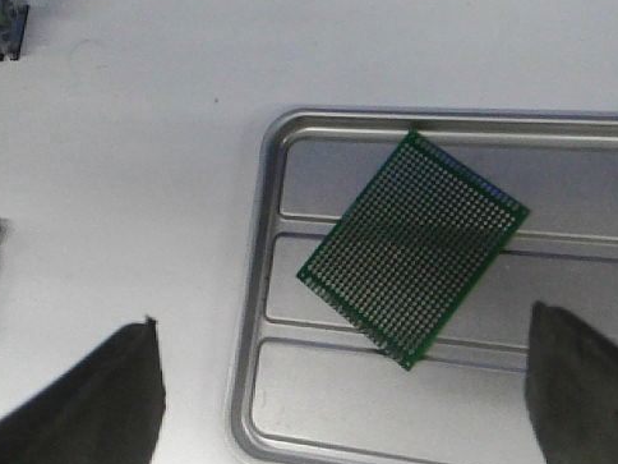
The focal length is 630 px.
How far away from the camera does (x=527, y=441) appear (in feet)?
0.766

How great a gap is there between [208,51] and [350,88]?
0.243ft

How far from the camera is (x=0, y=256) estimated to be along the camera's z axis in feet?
1.007

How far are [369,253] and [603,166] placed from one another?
0.098 m

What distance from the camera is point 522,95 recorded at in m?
0.259

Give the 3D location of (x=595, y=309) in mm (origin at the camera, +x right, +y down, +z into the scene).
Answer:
(107, 29, 236)

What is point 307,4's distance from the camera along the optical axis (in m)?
0.293

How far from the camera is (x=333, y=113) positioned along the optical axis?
10.62 inches

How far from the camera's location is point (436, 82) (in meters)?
0.270

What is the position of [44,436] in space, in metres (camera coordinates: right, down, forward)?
(-0.032, 0.025, 0.081)

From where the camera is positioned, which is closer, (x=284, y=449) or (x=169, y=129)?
(x=284, y=449)

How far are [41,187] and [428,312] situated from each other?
0.193 metres

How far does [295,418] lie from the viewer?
0.256 m

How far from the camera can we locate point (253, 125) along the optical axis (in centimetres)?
28.8

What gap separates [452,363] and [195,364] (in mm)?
107

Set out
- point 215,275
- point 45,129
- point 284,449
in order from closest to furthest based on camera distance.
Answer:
point 284,449, point 215,275, point 45,129

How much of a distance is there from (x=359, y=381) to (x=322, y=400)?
1.7 cm

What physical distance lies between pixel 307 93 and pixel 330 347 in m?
0.113

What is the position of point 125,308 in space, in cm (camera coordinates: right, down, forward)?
(-8.1, 3.4, 28.6)

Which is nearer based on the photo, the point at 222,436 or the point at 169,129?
the point at 222,436

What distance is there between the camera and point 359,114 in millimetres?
267

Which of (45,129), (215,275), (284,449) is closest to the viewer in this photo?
(284,449)

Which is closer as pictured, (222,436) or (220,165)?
(222,436)
